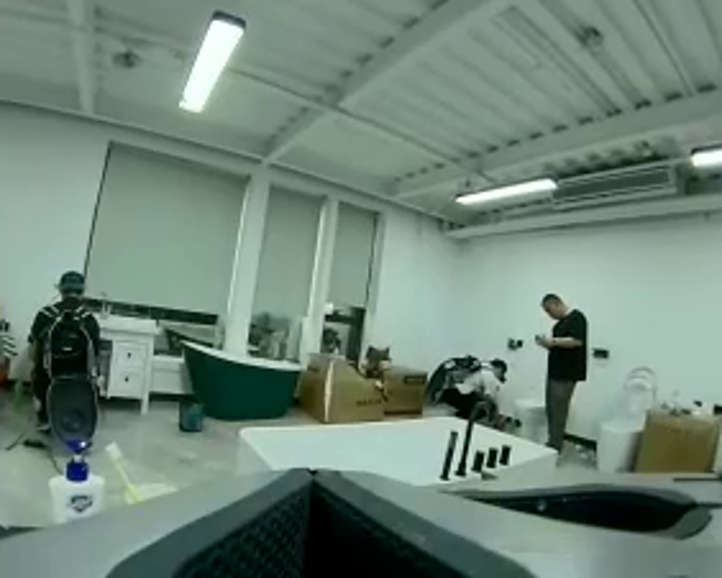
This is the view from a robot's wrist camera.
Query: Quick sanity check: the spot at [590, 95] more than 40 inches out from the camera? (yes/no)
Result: Yes.
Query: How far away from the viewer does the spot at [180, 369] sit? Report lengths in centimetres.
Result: 329.7 centimetres.
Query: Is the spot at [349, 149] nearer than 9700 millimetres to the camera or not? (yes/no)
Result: Yes.
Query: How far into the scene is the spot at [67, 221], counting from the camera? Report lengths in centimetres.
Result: 296.5 centimetres.
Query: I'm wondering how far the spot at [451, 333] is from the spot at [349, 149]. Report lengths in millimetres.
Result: 2986 millimetres.
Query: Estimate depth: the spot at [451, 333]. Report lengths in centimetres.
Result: 551.7 centimetres.
